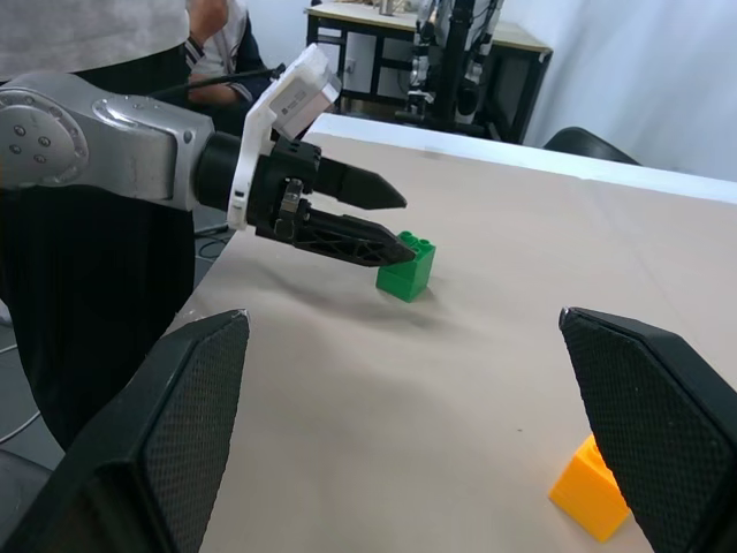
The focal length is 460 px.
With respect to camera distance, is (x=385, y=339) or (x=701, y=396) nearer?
(x=701, y=396)

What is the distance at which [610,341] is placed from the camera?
8.1 cm

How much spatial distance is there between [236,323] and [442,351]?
22.8 centimetres

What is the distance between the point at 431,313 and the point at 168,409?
281 mm

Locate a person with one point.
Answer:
[219,35]

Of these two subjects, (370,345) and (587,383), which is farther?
(370,345)

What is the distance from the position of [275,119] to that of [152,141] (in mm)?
68

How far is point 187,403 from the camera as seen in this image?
0.224ft

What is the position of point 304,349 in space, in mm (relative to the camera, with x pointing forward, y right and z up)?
(286, -37, -47)

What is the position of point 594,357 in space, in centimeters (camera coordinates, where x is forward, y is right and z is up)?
(8.7, 4.5, -1.6)

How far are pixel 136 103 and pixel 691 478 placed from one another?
0.289 m

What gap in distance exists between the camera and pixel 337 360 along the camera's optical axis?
282mm

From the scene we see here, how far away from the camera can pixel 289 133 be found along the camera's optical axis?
260 mm

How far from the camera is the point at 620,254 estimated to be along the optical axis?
0.468 metres

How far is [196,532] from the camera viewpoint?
69mm

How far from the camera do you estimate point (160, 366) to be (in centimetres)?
6.9

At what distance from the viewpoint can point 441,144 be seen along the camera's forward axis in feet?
2.293

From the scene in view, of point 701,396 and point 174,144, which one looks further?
point 174,144
